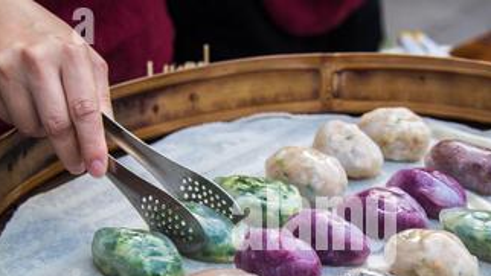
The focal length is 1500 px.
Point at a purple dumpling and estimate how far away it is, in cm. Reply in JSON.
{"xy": [383, 211], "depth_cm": 102.7}
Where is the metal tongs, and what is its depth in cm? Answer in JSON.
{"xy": [174, 194], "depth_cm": 102.6}
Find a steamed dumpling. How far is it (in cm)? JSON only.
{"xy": [308, 173], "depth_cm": 106.6}
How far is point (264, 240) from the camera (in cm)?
96.5
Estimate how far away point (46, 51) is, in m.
0.935
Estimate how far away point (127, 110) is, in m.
1.152
